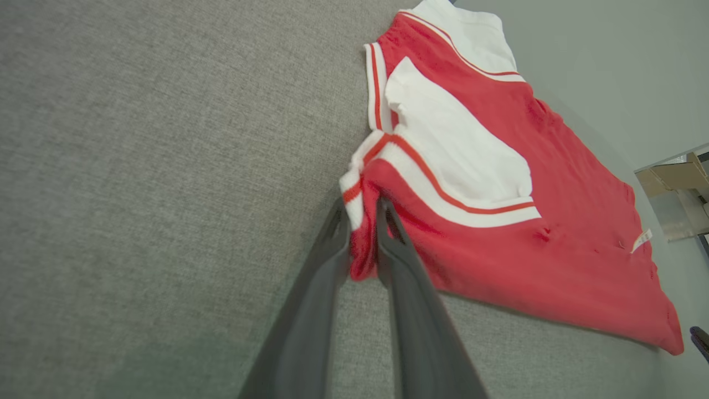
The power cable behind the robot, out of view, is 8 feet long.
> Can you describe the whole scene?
A red garment with white parts and striped trim lies on a grey fabric-like surface. Two dark gripper fingers reach in from the bottom and are at a bunched-up edge of the garment. Part of a brown, box-like object shows at the right edge.
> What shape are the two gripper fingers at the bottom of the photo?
Long and narrow
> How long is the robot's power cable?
The power cable is 8 feet long.
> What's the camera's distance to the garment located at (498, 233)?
about 179 mm
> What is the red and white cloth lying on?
A grey surface
